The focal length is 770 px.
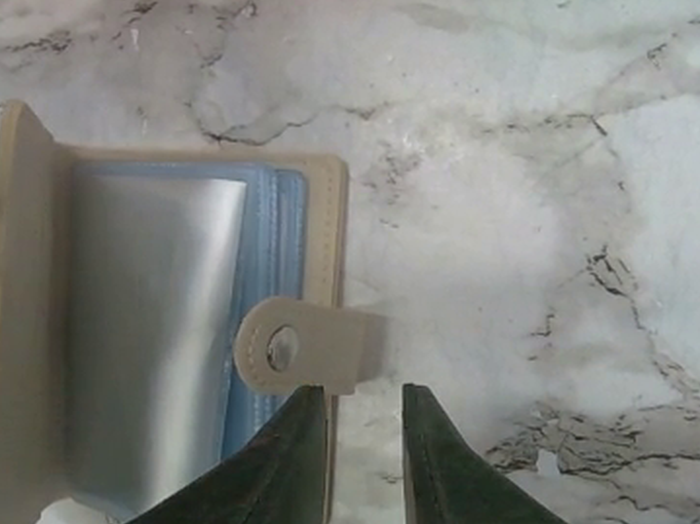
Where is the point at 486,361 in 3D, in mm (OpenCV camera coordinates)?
(35, 26, 195)

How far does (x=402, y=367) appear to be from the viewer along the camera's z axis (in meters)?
0.20

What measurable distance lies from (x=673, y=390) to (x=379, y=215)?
8.6 cm

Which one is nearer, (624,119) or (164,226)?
(624,119)

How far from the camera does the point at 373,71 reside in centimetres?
20.4

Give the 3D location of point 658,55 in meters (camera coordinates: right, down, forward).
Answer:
(0.073, -0.049, 0.181)

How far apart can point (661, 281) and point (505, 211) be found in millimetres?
42

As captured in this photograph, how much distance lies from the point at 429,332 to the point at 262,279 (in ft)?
0.15

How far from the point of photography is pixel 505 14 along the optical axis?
19.2 centimetres

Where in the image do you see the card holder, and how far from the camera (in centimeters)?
(28,285), 19.9 centimeters

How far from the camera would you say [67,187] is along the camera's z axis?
22.0cm

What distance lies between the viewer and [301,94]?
21.0cm

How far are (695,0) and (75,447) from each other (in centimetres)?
19.7

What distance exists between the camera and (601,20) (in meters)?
0.18

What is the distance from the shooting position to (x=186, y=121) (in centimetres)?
22.2

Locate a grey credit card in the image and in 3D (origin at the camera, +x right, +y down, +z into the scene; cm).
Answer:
(156, 322), at (-5.1, 1.6, 20.4)

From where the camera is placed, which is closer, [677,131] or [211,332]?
[677,131]

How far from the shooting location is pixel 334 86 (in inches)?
8.16

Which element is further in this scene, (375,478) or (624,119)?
(375,478)
